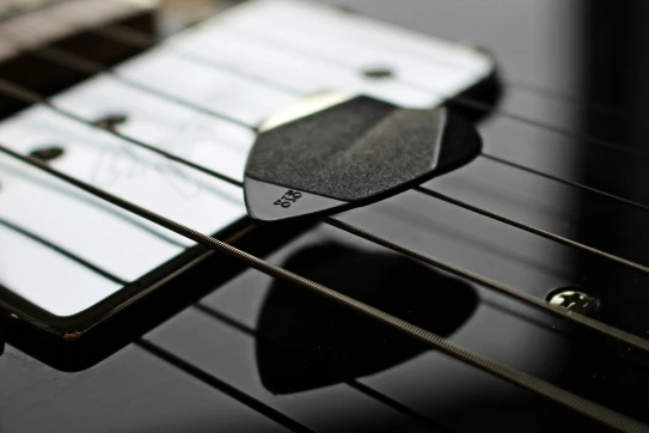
**Question:** Give me the range from the camera to the black guitar pick seen at <349, 153>.
(A) 0.104 m (B) 0.344 m (C) 0.627 m (D) 0.189 m
**Answer:** D

**Question:** I want to know how far the spot at pixel <96, 8> is from the camera.
(A) 0.052 m (B) 0.248 m (C) 0.113 m (D) 0.541 m
**Answer:** B

**Question:** Estimate the real-world distance between the spot at pixel <71, 360> and the black guitar pick seen at <349, 153>.
(A) 0.010 m (B) 0.042 m (C) 0.026 m (D) 0.016 m
**Answer:** B

**Question:** Along the viewing direction, how far away is the silver screw seen at <575, 302>?
(A) 0.178 m (B) 0.038 m (C) 0.082 m (D) 0.386 m
**Answer:** A

**Question:** What's the camera's distance to the spot at pixel <199, 413>?
(A) 0.165 m (B) 0.632 m (C) 0.084 m (D) 0.323 m
**Answer:** A

**Question:** From the camera, how far is the spot at pixel <71, 360>?
(A) 0.172 m (B) 0.113 m (C) 0.074 m (D) 0.263 m
**Answer:** A

**Question:** Give me the depth of the spot at pixel <187, 366>.
(A) 0.171 m (B) 0.336 m (C) 0.240 m (D) 0.122 m
**Answer:** A

